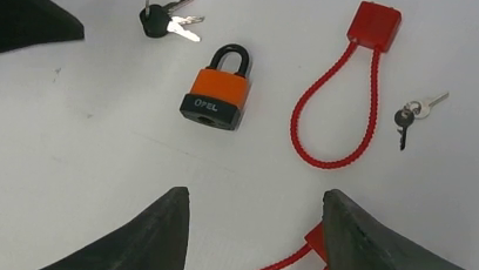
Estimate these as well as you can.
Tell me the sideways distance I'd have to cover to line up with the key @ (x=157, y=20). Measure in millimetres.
Left 88 millimetres.
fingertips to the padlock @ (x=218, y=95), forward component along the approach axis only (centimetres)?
17.8 centimetres.
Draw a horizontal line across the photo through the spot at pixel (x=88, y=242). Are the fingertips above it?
Yes.
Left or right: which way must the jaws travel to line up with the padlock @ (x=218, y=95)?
Left.
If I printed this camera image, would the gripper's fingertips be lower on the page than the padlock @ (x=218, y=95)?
Yes.
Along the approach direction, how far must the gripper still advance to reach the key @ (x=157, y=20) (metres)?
0.258 metres.
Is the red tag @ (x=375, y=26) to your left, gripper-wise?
No.
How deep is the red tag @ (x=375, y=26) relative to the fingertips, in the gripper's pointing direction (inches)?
8.5 inches.
